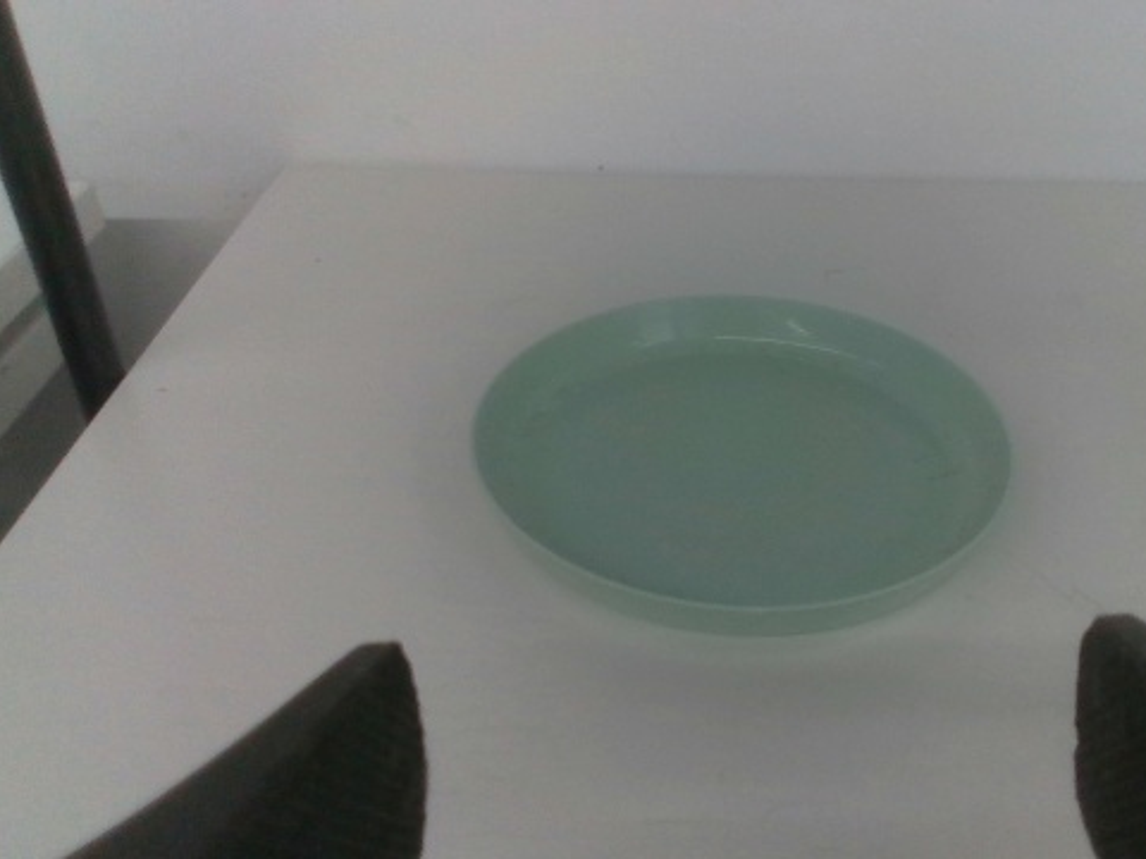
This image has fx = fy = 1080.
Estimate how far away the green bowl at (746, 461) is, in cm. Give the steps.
Actual size ≈ 17.7 cm
Edge pixels: (516, 360), (968, 541)
Apparent size = √((968 - 516)² + (541 - 360)²) = 487 px
Depth = focal length · actual size / apparent size = 1080 · 17.7 / 487 = 39.3 cm
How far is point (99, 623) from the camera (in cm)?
30.9
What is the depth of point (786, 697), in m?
0.29
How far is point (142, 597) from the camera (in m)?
0.32
